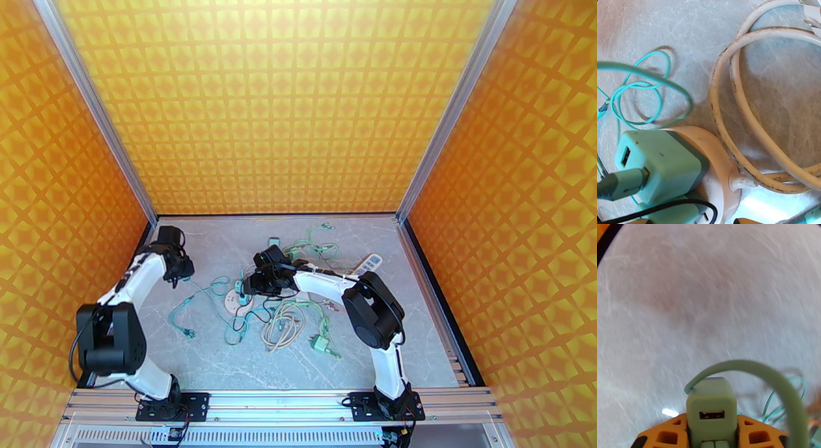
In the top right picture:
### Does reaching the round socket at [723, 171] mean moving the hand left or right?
Right

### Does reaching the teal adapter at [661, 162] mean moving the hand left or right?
Left

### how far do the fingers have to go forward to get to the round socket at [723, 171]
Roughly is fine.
4 cm

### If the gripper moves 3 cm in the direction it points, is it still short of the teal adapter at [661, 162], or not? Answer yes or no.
No

